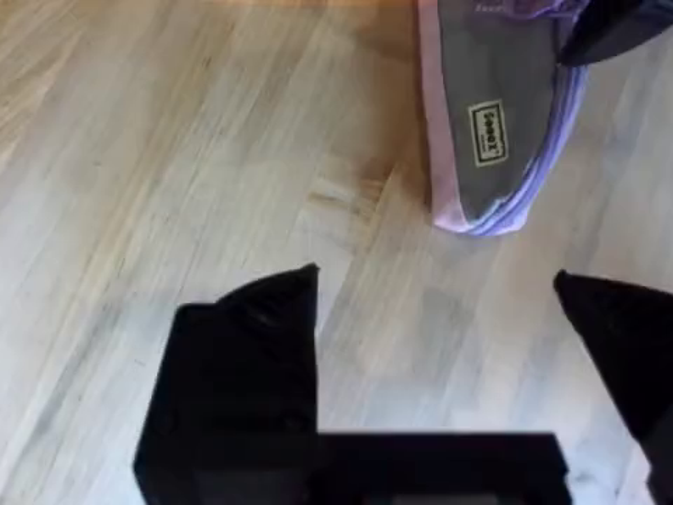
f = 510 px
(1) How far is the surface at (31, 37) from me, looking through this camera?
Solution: approx. 13.2 in
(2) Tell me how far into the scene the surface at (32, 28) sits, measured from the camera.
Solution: approx. 13.2 in
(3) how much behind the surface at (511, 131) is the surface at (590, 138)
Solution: approx. 3.4 in
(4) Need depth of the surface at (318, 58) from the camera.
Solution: approx. 14.3 in
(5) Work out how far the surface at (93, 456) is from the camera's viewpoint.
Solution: approx. 12.1 in
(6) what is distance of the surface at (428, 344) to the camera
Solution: approx. 13.7 in
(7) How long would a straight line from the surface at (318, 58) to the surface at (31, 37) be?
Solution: approx. 7.6 in
